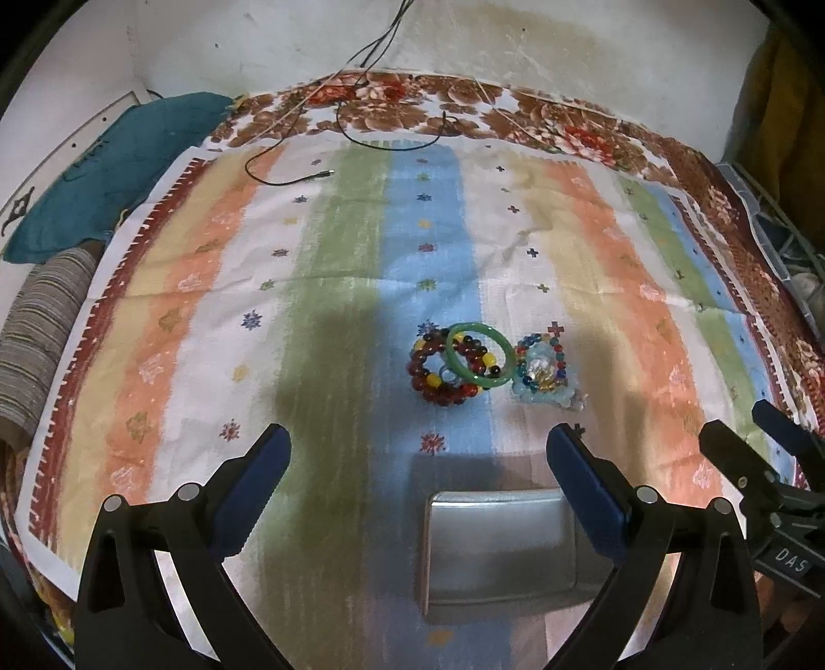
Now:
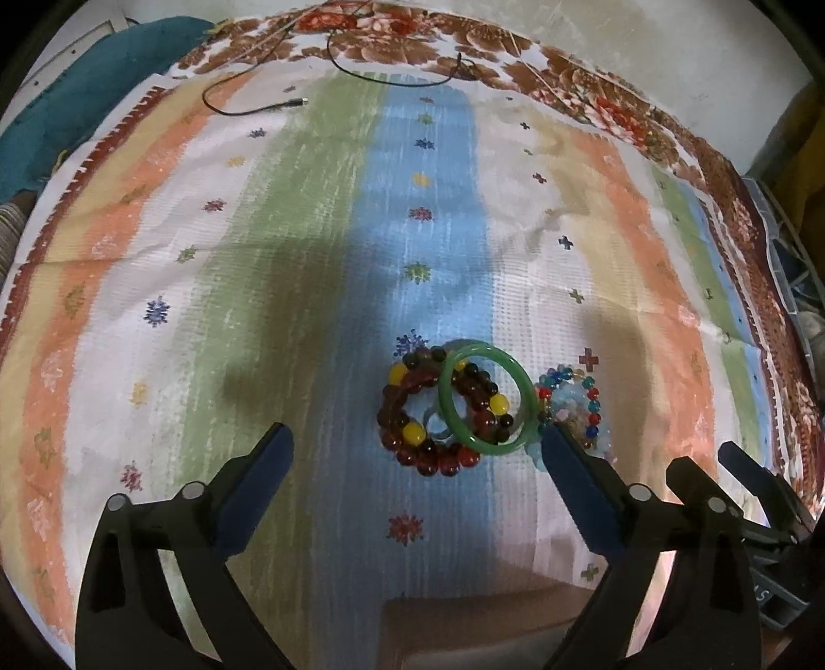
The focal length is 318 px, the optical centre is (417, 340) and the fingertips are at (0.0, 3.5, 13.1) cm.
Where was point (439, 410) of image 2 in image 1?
[449, 366]
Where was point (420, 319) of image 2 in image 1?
[432, 313]
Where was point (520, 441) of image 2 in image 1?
[506, 380]
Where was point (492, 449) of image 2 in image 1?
[487, 383]
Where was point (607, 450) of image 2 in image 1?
[576, 387]
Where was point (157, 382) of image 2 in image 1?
[255, 364]
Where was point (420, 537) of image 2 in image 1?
[443, 449]
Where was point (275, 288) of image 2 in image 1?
[336, 301]
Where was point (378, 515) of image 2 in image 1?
[413, 435]
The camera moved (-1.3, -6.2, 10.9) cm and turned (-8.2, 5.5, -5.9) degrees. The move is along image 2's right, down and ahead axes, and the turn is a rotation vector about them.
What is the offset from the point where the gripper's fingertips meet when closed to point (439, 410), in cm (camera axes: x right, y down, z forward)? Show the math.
Same point in image 1: (449, 366)
Lens distortion: small
Corrected for the turn = (449, 366) rotated by (8.2, -5.5, 5.9) degrees = (418, 322)
Disparity in y = 322 - 410 = -88 px
Pixels from centre = 322 - 340 = -18 px
Depth = (focal length * move down - pixels from centre * move ahead) / disparity = (318 * (-6.2) - (-18) * 10.9) / (-88) = (-1971.6 - (-196.2)) / (-88) = -1775.4 / (-88) = 20.2 cm
Right of the camera = (x - centre x) * depth / focal length = (439 - 417) * 20.2 / 318 = 1.4 cm
Down from the camera = (y - centre y) * depth / focal length = (410 - 340) * 20.2 / 318 = 4.4 cm
From the fingertips = (right, down, depth) - fingertips = (1.4, 4.4, 20.2) - (0.0, 3.5, 13.1) = (1.4, 0.9, 7.1) cm
If I closed now, would that point be between the fingertips? no
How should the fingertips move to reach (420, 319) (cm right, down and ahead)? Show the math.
Same point in image 1: (432, 313)
Lens distortion: small
Corrected for the turn = (432, 313) rotated by (8.2, -5.5, 5.9) degrees = (407, 266)
Disparity in y = 266 - 319 = -53 px
Pixels from centre = 266 - 340 = -74 px
Depth = (focal length * move down - pixels from centre * move ahead) / disparity = (318 * (-6.2) - (-74) * 10.9) / (-53) = (-1971.6 - (-806.6)) / (-53) = -1165 / (-53) = 22.0 cm
Right of the camera = (x - centre x) * depth / focal length = (420 - 417) * 22.0 / 318 = 0.2 cm
Down from the camera = (y - centre y) * depth / focal length = (319 - 340) * 22.0 / 318 = -1.5 cm
From the fingertips = (right, down, depth) - fingertips = (0.2, -1.5, 22.0) - (0.0, 3.5, 13.1) = (0.2, -5.0, 8.9) cm
If I closed now, would that point be between the fingertips? no
